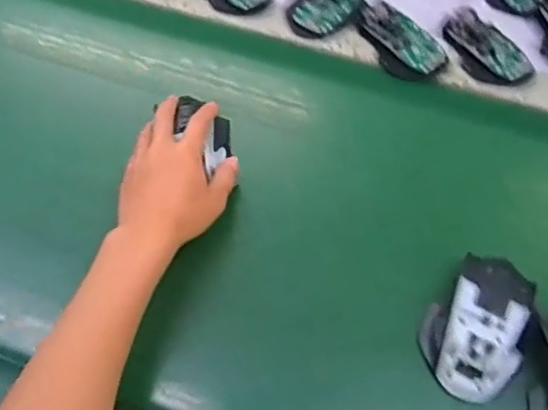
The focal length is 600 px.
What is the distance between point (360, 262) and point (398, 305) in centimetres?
6.0

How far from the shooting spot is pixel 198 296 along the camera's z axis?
630 millimetres

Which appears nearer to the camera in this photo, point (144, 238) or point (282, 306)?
point (144, 238)

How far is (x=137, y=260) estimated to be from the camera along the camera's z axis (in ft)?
1.414

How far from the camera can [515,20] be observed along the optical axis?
678 millimetres

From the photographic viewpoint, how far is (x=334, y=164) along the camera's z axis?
2.124 ft

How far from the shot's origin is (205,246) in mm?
633

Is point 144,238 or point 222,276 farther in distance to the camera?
point 222,276

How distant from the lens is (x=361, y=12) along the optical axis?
66.5cm

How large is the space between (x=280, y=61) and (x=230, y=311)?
270 mm

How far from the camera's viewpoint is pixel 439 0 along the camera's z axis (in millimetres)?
691

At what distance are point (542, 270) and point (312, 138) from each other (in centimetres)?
27.0

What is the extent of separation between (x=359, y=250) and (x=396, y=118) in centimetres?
14.8

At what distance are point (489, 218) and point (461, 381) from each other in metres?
0.227

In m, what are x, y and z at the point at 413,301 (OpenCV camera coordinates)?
(0.149, 0.102, 0.654)

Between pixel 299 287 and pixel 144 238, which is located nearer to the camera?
pixel 144 238

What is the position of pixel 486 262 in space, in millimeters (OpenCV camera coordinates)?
(176, 46, 503)

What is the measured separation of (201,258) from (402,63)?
11.68 inches

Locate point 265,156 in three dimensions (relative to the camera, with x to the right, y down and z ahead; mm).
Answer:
(-8, -53, 639)

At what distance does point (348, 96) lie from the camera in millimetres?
634

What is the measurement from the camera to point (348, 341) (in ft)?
2.165
